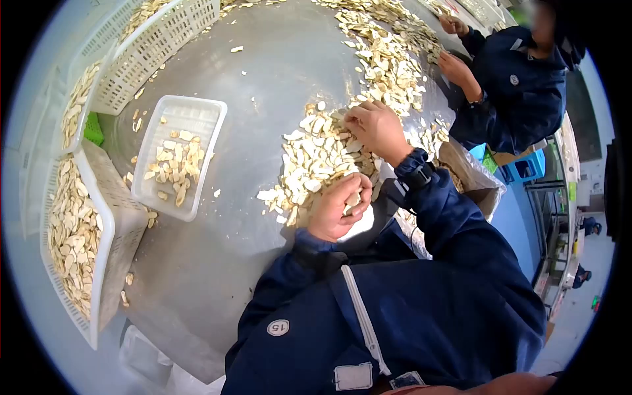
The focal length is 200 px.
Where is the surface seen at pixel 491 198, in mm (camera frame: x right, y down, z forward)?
(710, 31, 556)

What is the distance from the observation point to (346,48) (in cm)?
44.2

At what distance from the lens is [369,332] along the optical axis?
0.534 ft

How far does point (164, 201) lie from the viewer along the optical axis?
1.218 ft

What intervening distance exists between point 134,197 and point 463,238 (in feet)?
2.205

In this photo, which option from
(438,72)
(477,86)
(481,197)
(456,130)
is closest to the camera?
(477,86)

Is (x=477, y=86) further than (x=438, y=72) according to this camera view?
No

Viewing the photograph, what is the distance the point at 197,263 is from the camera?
1.243 ft

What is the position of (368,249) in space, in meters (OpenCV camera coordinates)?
(0.124, 0.125, 0.406)

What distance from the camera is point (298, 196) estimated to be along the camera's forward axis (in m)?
0.395

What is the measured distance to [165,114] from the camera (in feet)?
1.252

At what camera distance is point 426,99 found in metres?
0.457

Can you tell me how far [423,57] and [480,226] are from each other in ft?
1.804

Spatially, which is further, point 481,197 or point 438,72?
point 481,197

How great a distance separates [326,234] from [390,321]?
0.206 meters

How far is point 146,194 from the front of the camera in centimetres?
36.5

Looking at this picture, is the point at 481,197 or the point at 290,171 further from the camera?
the point at 481,197

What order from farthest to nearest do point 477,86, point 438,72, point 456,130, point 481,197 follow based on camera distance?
point 481,197, point 456,130, point 438,72, point 477,86

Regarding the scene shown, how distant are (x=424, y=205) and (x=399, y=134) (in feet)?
0.449

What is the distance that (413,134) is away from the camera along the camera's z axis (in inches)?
17.33

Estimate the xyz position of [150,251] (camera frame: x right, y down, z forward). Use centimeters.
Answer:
(-38.8, 14.8, 36.2)

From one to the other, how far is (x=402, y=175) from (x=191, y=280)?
49.5cm

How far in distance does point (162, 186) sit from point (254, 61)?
0.373 meters
